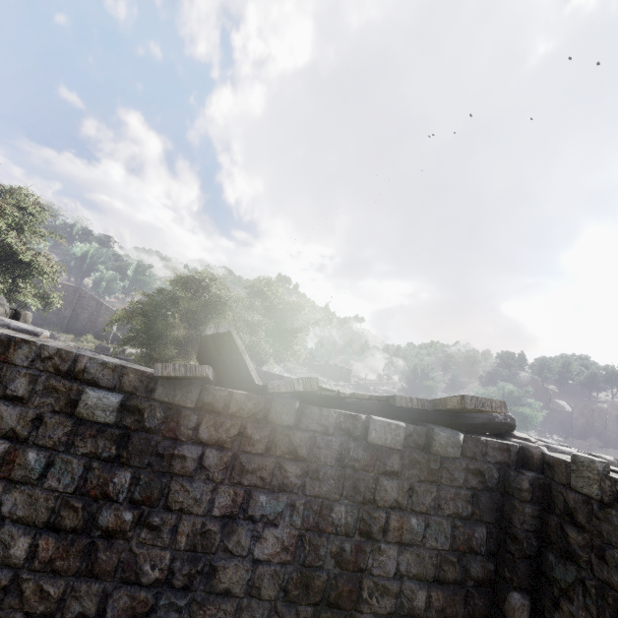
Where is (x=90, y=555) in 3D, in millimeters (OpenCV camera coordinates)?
(-2593, 2929, 3746)

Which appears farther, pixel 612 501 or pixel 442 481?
pixel 442 481

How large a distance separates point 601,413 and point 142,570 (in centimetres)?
7892

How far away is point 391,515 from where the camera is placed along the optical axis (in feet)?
14.5

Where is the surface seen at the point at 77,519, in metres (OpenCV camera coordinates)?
(-2.77, 2.52, 3.78)

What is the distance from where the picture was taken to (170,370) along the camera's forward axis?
12.9 ft

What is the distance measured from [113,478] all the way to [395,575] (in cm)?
392

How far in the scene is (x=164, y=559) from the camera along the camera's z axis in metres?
3.89

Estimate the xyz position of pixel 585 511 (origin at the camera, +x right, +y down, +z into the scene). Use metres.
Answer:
(3.49, 2.57, 3.97)

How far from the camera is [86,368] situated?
4058 mm

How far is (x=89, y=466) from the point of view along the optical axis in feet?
12.8

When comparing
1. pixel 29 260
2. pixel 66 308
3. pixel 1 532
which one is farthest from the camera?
pixel 66 308

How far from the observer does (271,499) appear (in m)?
4.21

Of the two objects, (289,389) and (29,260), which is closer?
(289,389)

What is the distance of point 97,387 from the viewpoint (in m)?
4.06

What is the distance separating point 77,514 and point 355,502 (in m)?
3.48

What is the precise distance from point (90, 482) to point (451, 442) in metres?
4.85

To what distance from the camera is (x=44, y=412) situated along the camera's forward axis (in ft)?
12.8

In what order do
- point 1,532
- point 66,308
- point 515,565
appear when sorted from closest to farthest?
1. point 1,532
2. point 515,565
3. point 66,308

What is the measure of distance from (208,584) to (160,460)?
162 centimetres

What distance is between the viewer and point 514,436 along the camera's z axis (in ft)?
17.8

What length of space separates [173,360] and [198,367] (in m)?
11.2

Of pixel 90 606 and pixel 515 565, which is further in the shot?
pixel 515 565
